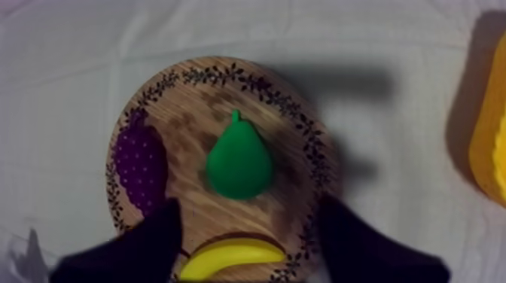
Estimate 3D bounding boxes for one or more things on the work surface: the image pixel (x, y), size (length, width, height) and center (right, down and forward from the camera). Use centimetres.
yellow object: [214, 257], [11.8, 4.0, 3.6], [-2.6, 12.4, 30.7] cm

